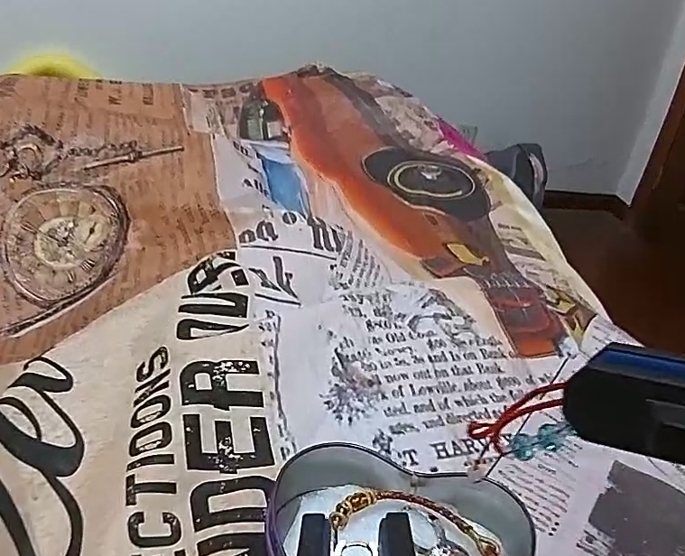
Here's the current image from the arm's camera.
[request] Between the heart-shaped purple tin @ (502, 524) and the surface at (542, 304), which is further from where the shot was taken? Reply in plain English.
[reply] It's the surface at (542, 304).
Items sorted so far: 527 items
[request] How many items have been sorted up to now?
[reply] 527 items
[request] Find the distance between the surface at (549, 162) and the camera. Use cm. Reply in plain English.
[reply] It's roughly 194.1 centimeters from the lens.
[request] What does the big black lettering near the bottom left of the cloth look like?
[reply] It is bold capital lettering with a worn, speckled look, like an old distressed print.
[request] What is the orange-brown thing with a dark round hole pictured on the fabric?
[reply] a guitar
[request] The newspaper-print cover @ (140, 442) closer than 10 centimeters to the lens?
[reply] no
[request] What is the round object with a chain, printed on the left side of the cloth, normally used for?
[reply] telling the time
